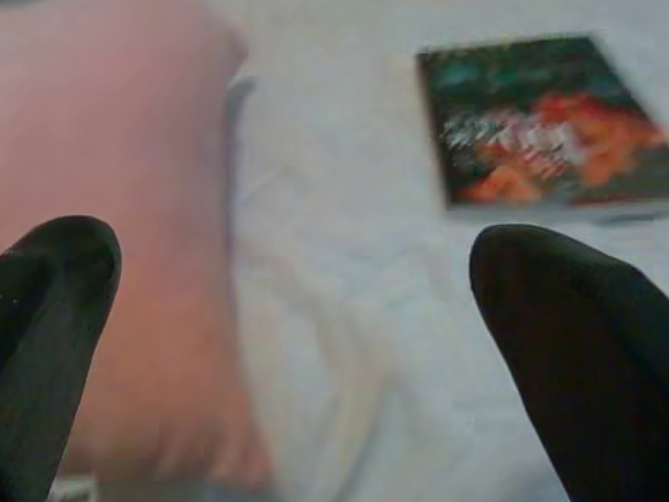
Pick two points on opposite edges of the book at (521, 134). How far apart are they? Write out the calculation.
Real span: about 14.5 cm
Endpoints: (434, 143), (654, 121)
Span in the image = sqrt((654 - 434)^2 + (143 - 121)^2) = 221 px
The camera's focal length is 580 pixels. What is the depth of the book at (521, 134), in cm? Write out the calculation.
Depth = focal length * real span / span in the image = 580 * 14.5 / 221 = 38.1 cm
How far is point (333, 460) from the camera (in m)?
0.28
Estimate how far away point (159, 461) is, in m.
0.23
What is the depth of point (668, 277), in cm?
30.5
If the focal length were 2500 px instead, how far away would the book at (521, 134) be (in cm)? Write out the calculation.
Depth = focal length * real span / span in the image = 2500 * 14.5 / 221 = 164.0 cm
